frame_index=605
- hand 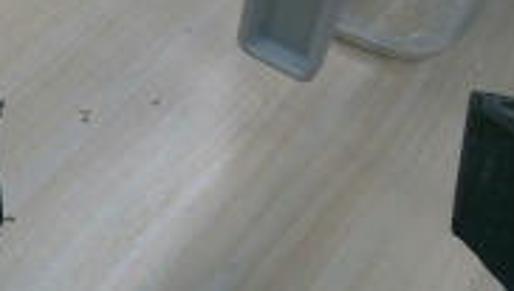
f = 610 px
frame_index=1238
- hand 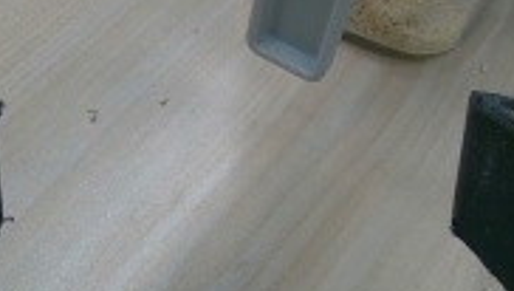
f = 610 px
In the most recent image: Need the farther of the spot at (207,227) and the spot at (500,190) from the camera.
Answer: The spot at (207,227).
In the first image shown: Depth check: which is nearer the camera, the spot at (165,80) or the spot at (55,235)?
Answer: The spot at (55,235).
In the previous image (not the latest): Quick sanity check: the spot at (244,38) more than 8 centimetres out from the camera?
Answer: Yes.
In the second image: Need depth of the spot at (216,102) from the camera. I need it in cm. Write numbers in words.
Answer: Seventeen centimetres.
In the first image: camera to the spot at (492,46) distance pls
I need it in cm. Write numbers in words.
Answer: Twenty centimetres.
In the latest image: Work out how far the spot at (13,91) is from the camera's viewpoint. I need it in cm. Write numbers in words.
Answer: Seventeen centimetres.
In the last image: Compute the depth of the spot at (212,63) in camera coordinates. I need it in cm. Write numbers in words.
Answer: Eighteen centimetres.
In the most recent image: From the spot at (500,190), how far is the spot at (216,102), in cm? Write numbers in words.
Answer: Ten centimetres.
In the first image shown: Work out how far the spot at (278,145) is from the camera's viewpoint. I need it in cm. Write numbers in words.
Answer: Seventeen centimetres.
